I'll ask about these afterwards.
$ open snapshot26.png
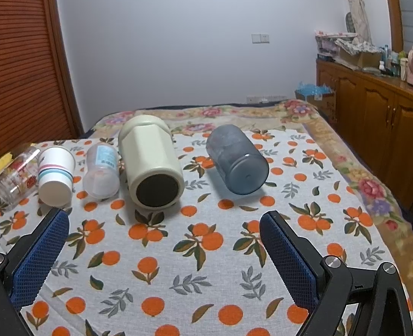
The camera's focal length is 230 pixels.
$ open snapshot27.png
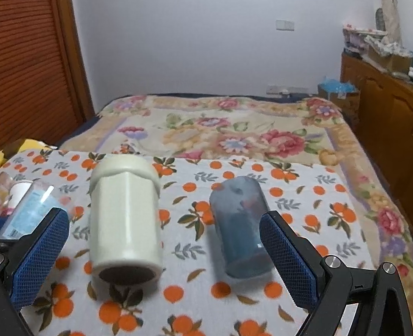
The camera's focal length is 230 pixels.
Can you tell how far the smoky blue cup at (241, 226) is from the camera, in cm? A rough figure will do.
22 cm

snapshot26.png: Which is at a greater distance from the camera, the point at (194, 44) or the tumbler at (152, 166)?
The point at (194, 44)

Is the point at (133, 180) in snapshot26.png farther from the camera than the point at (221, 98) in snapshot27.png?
No

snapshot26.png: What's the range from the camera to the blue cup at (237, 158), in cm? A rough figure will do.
29 cm

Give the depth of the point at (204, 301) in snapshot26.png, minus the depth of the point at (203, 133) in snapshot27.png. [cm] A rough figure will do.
-82 cm

